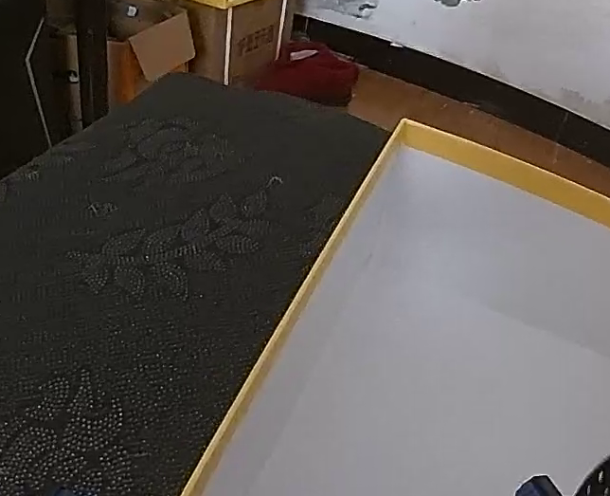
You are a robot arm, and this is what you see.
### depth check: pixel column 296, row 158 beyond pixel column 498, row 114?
no

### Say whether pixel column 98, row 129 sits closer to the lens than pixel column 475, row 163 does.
no

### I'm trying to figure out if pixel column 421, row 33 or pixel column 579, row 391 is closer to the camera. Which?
Pixel column 579, row 391 sits closer.

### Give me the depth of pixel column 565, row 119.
It's 148.6cm away.

